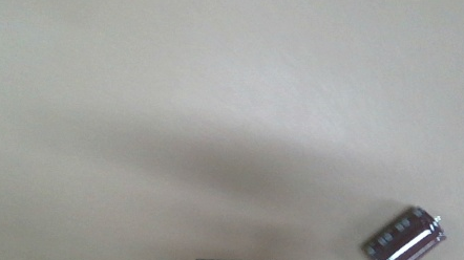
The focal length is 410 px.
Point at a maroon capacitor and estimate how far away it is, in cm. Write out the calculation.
Location: (413, 234)
Edges: (392, 222), (420, 257)
Span in the image = √((420 − 392)² + (257 − 222)²) = 45 px
Actual span ≈ 3.1 cm
Distance = focal length × actual span ÷ span in the image = 410 × 3.1 ÷ 45 = 28.2 cm
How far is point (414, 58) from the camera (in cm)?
29.0
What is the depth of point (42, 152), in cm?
30.3
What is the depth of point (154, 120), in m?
0.299
